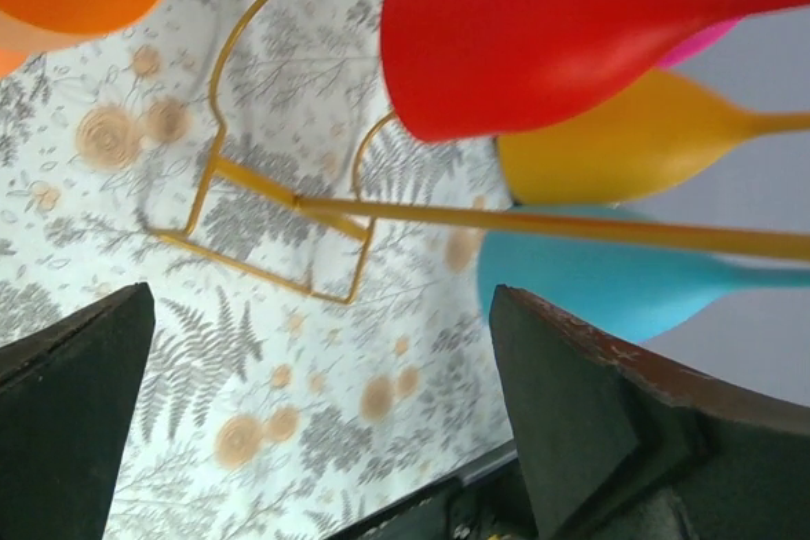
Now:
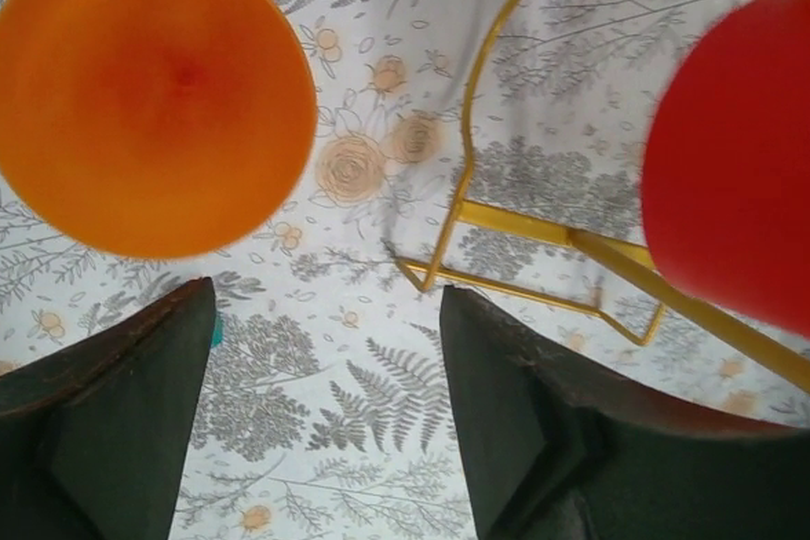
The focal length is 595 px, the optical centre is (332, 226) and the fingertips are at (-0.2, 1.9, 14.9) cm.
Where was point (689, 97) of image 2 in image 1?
[397, 6]
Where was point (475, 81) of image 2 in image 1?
[217, 79]
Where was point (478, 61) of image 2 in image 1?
[219, 63]
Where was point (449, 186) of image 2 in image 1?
[194, 167]
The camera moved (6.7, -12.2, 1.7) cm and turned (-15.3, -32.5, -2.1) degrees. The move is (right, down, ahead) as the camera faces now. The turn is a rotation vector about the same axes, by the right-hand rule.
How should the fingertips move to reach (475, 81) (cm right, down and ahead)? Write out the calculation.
In image 1: (217, 79)
Lens distortion: small
Corrected for the turn = (217, 79) rotated by (15.3, 32.5, 2.1) degrees = (587, -124)
Disparity in y = -124 - 81 = -205 px
Pixels from centre = -124 - 226 = -350 px
Depth = (focal length · move down - pixels from centre · move ahead) / disparity = (595 · (-12.2) - (-350) · 1.7) / (-205) = (-7259 - (-595)) / (-205) = -6664 / (-205) = 32.5 cm
Right of the camera = (x - centre x) · depth / focal length = (475 - 332) · 32.5 / 595 = 7.8 cm
Down from the camera = (y - centre y) · depth / focal length = (81 - 226) · 32.5 / 595 = -7.9 cm
From the fingertips = (right, down, depth) - fingertips = (7.8, -7.9, 32.5) - (-0.2, 1.9, 14.9) = (8.0, -9.8, 17.6) cm
Between the fingers? no
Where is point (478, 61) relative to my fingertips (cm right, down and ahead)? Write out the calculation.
In image 1: (219, 63)
Lens distortion: small
Corrected for the turn = (219, 63) rotated by (15.3, 32.5, 2.1) degrees = (591, -146)
Disparity in y = -146 - 61 = -207 px
Pixels from centre = -146 - 226 = -372 px
Depth = (focal length · move down - pixels from centre · move ahead) / disparity = (595 · (-12.2) - (-372) · 1.7) / (-207) = (-7259 - (-632.4)) / (-207) = -6626.6 / (-207) = 32.0 cm
Right of the camera = (x - centre x) · depth / focal length = (478 - 332) · 32.0 / 595 = 7.9 cm
Down from the camera = (y - centre y) · depth / focal length = (61 - 226) · 32.0 / 595 = -8.9 cm
From the fingertips = (right, down, depth) - fingertips = (7.9, -8.9, 32.0) - (-0.2, 1.9, 14.9) = (8.1, -10.8, 17.1) cm
Between the fingers? no
